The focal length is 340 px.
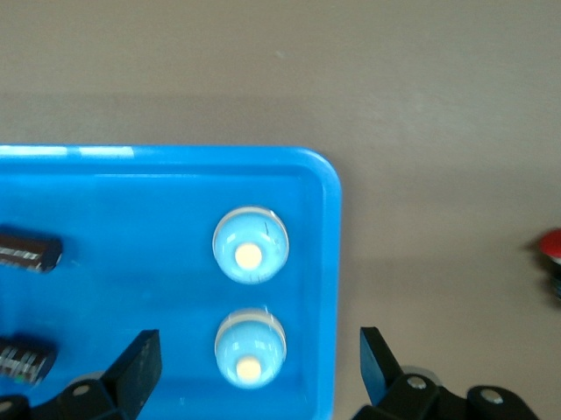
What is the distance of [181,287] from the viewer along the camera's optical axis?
11.96 inches

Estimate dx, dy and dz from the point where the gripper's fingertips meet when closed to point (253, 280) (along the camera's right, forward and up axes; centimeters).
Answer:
(-1.2, 10.2, 0.5)

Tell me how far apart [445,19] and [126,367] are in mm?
324

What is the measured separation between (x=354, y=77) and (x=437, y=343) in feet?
0.84

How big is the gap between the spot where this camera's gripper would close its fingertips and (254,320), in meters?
0.14

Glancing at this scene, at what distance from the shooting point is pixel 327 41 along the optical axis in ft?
0.90

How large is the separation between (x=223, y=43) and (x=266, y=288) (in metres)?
0.21

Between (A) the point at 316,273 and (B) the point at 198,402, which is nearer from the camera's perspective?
(A) the point at 316,273

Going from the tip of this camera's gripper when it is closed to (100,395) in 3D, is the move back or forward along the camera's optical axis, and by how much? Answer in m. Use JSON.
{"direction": "back", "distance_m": 0.063}

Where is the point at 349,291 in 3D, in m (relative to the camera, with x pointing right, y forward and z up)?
(0.061, 0.311, -0.074)

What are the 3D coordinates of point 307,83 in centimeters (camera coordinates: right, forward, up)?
(2.0, 28.0, 10.6)

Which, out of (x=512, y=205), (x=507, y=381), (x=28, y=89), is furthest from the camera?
(x=507, y=381)

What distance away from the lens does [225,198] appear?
11.47 inches

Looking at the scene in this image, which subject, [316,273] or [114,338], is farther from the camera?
[114,338]

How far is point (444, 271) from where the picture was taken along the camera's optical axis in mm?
310

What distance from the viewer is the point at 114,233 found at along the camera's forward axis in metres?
0.29

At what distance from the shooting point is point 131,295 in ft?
0.99

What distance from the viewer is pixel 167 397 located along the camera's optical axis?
1.048ft

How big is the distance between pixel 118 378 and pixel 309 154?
19.2 centimetres

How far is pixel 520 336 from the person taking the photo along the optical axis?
32.3 centimetres

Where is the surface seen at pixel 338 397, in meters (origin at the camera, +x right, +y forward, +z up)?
(0.055, 0.329, -0.183)

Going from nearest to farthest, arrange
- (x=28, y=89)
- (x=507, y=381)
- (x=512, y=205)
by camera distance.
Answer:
1. (x=28, y=89)
2. (x=512, y=205)
3. (x=507, y=381)

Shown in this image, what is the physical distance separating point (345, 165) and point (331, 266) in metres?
0.09

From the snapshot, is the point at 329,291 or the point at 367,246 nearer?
the point at 329,291

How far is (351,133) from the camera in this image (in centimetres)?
28.8

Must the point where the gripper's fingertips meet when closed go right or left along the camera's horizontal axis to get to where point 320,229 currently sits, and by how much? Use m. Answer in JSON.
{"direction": "right", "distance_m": 0.041}

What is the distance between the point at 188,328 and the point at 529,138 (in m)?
0.35
